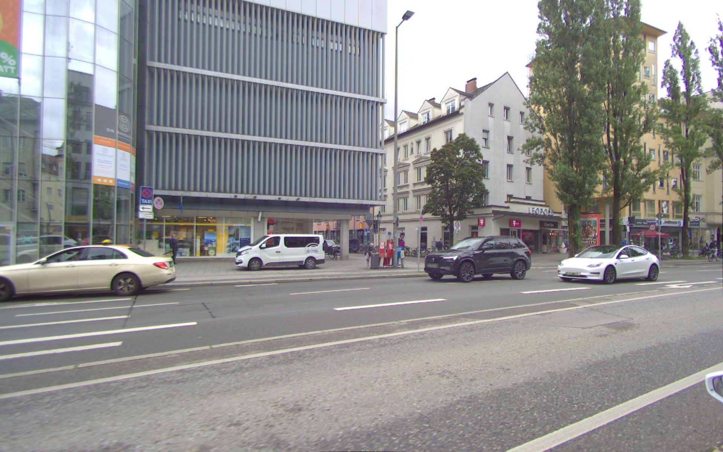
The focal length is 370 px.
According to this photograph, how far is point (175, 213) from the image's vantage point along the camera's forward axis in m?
25.7

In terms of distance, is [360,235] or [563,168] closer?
[563,168]

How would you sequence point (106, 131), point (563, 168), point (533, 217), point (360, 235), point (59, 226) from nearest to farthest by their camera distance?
point (59, 226) → point (106, 131) → point (563, 168) → point (533, 217) → point (360, 235)

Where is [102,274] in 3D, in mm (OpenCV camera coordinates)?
(-7399, 1233, 10503)

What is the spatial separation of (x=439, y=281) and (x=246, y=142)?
19.1m

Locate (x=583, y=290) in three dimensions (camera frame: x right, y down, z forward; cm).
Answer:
(632, 171, 1068)

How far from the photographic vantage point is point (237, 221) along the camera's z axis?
92.5 ft

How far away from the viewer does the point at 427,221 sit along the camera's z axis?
144 ft

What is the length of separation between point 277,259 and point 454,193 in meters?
18.6

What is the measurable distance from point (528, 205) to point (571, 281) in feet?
86.1

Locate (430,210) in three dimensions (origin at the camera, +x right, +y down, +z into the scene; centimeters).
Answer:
(772, -203, 4349)

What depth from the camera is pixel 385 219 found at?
5132cm

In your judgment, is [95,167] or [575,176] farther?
[575,176]

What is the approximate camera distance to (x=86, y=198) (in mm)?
17786

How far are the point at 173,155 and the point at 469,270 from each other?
2082 centimetres

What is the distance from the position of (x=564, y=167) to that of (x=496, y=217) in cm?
942

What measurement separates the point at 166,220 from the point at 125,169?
40.2ft

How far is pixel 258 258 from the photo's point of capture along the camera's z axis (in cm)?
2008

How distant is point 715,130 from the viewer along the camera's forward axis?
39.9 m

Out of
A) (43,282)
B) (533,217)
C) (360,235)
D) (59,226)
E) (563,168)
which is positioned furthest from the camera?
(360,235)

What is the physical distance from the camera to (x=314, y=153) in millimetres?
28386

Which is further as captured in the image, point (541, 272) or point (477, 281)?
point (541, 272)

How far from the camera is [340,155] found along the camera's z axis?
28.4 meters
